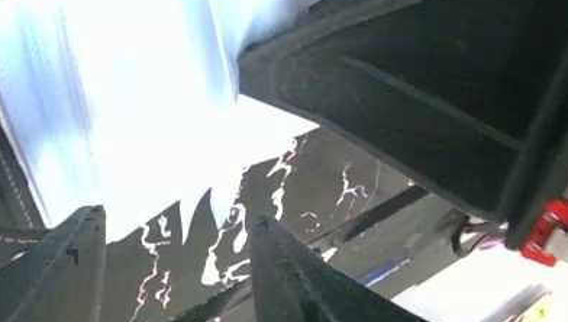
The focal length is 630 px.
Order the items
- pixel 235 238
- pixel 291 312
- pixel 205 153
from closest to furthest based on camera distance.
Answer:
pixel 291 312
pixel 205 153
pixel 235 238

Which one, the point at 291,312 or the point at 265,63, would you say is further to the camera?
the point at 265,63

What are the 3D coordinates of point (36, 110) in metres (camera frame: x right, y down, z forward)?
(-0.060, -0.012, 0.145)

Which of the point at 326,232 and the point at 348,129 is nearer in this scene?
the point at 348,129

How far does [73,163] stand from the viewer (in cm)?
16.2

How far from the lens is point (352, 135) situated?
174 mm

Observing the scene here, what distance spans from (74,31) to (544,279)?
79.7cm

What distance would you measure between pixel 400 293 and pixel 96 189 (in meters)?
0.35

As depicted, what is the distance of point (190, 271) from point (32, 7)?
0.522ft

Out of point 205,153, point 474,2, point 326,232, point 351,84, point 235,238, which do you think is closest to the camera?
point 474,2

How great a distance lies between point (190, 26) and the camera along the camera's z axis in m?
0.16

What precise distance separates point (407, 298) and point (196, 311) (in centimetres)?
24.6

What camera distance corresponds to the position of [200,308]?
0.30 meters

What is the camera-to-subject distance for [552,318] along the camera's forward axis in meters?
1.00

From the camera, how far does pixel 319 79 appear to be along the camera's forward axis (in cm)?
17.2

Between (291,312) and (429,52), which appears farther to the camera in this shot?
(429,52)

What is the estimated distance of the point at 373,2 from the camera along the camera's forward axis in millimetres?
148

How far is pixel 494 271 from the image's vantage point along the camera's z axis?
0.63 m

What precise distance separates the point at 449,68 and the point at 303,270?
0.238 feet

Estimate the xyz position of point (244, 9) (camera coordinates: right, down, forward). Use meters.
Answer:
(-0.011, -0.040, 0.167)

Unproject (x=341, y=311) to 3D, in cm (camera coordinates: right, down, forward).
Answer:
(0.7, 2.1, 8.9)

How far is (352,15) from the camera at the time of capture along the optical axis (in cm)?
15.3

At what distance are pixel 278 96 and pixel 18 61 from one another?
0.07 m
